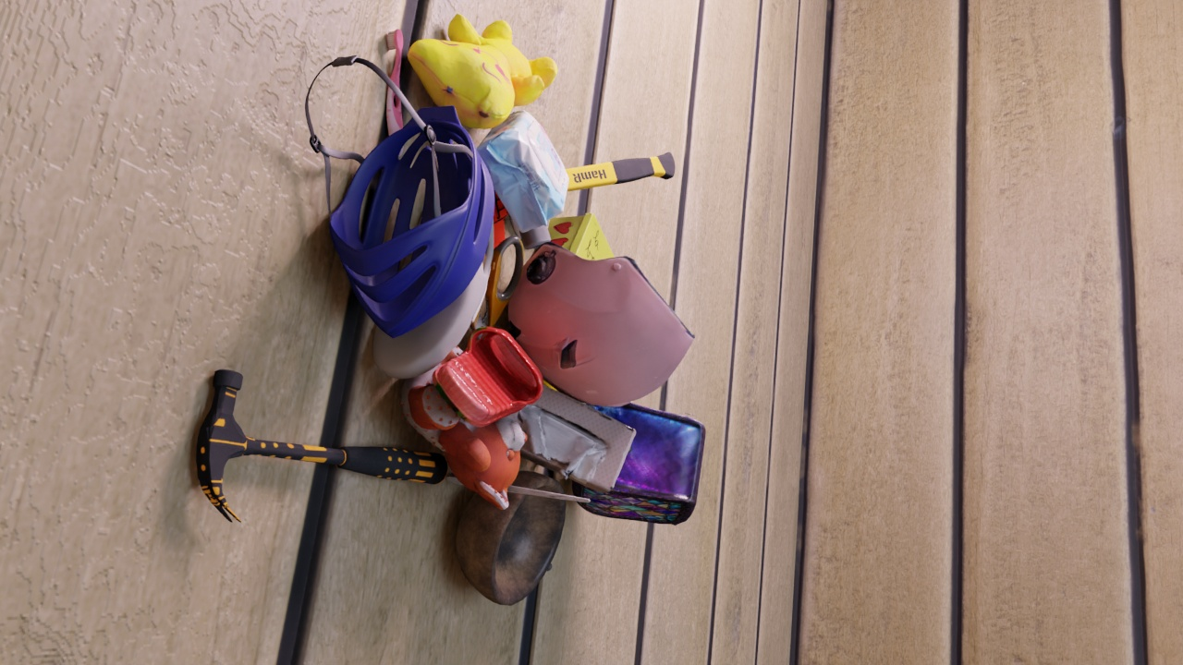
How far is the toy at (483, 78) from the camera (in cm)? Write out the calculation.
Endpoints: (461, 123), (554, 60)
Actual span ≈ 13.2 cm
Span in pixels = √((554 - 461)² + (123 - 60)²) = 112 px
Focal length ≈ 850 px
Depth = focal length × actual span / span in pixels = 850 × 13.2 / 112 = 100.2 cm
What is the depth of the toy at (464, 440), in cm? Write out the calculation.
Endpoints: (404, 387), (518, 474)
Actual span ≈ 15.7 cm
Span in pixels = √((518 - 404)² + (474 - 387)²) = 143 px
Depth = focal length × actual span / span in pixels = 850 × 15.7 / 143 = 93.3 cm
